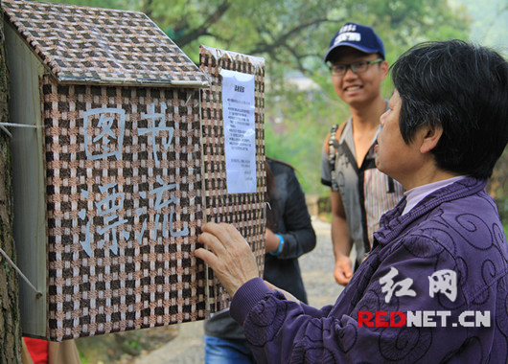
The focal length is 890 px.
**distance from the man's eyeglasses at (353, 67) to the young man at (356, 147)? (in feet) Leave out the unit.**
0.8

**quick q: the man's eyeglasses farther from cam than pixel (484, 121)?**
Yep.

**Now find how far pixel (73, 195) is from pixel (235, 153). (in feet) Leave out the unit.**
1.2

**Between pixel (414, 98) and pixel (484, 121), what's the distance? (in feet) Leave out the unit.**
0.5

